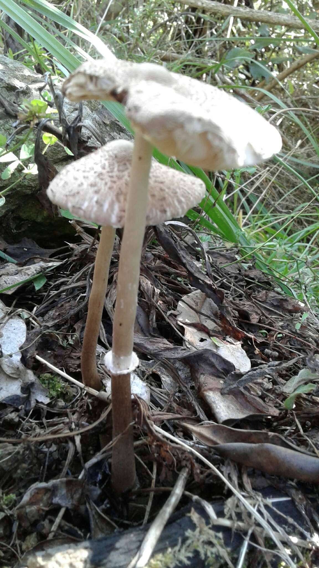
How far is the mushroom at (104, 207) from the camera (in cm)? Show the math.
Edges: (193, 177), (117, 489)
True size ≈ 14.2 cm
Apparent size = √((193 − 117)² + (489 − 177)²) = 321 px
Focal length ≈ 370 px
Distance = focal length × true size / apparent size = 370 × 14.2 / 321 = 16.4 cm
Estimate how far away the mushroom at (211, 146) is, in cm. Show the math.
Edges: (79, 67), (133, 488)
True size ≈ 15.5 cm
Apparent size = √((133 − 79)² + (488 − 67)²) = 424 px
Distance = focal length × true size / apparent size = 370 × 15.5 / 424 = 13.5 cm
